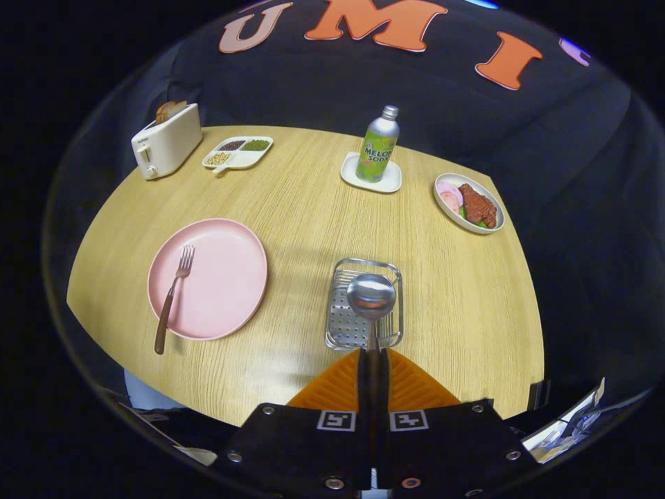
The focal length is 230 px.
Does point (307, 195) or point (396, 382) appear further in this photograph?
point (307, 195)

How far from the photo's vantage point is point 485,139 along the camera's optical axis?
0.53 metres

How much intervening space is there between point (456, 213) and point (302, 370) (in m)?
0.44

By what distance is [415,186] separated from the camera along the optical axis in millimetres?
479

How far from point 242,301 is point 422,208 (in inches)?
15.27

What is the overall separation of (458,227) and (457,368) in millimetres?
317

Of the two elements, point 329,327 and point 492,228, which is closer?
point 329,327

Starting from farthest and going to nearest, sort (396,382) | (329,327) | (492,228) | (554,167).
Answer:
(554,167)
(492,228)
(329,327)
(396,382)

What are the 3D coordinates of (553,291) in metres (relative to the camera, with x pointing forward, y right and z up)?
(0.442, 0.675, -0.145)

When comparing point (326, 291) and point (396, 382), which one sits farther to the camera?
point (326, 291)

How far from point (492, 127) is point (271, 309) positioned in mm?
809

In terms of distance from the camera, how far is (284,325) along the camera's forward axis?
0.28 meters

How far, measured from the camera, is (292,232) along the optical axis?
37.2cm

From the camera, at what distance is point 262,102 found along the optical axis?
584 millimetres

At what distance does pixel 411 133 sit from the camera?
605mm

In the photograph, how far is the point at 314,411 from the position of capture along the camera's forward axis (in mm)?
66

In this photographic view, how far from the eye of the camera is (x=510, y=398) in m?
0.20

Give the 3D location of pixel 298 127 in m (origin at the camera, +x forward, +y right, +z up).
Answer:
(0.659, -0.133, 0.470)

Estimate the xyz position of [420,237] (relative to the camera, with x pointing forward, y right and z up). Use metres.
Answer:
(0.392, 0.160, 0.027)

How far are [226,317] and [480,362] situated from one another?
14.97 inches

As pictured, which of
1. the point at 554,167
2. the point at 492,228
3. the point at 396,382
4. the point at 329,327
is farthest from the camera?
the point at 554,167

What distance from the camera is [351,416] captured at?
6.2 cm
